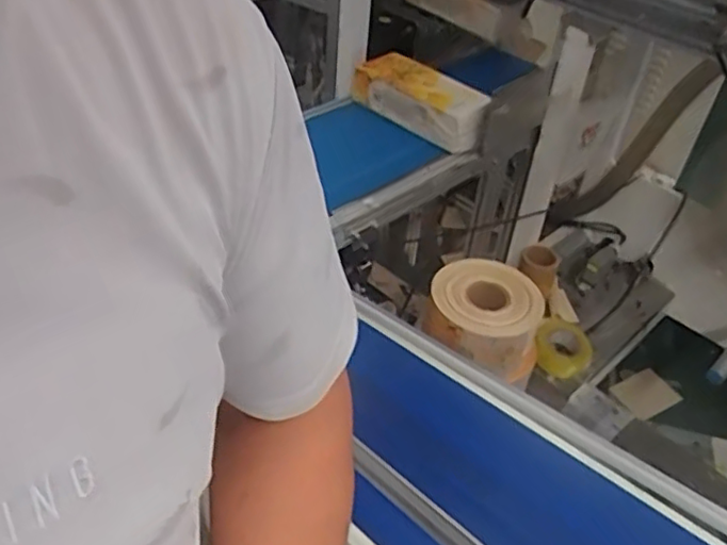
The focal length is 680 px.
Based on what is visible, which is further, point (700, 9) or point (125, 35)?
point (700, 9)

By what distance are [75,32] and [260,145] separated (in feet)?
0.323

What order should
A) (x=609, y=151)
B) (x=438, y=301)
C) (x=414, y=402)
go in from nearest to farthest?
(x=414, y=402) → (x=438, y=301) → (x=609, y=151)

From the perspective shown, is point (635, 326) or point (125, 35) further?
point (635, 326)

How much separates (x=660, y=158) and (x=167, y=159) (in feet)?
6.879

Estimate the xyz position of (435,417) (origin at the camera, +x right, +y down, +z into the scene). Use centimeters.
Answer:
(11.1, 22.5, 105.3)

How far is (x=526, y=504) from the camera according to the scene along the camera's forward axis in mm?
939

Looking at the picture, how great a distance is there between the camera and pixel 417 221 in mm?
2112

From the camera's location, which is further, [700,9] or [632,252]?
[632,252]

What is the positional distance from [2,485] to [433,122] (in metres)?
1.337

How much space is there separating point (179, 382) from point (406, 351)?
2.925 ft

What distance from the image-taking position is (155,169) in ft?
0.831

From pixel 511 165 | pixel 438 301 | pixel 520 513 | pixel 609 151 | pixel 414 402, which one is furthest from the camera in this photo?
pixel 609 151

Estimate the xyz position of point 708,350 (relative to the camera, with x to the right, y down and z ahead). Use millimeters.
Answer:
(1006, 229, 1984)

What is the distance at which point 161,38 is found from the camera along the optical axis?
0.257 m

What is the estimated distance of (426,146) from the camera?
1.489 m

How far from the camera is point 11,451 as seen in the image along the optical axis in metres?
0.219

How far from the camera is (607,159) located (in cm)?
200.8

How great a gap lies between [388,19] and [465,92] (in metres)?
0.424

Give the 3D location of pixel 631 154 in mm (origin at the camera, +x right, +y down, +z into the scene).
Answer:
(791, -347, 2005)

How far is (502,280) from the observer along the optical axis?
1364 millimetres

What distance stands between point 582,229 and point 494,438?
3.618 ft

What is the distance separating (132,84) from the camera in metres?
0.245
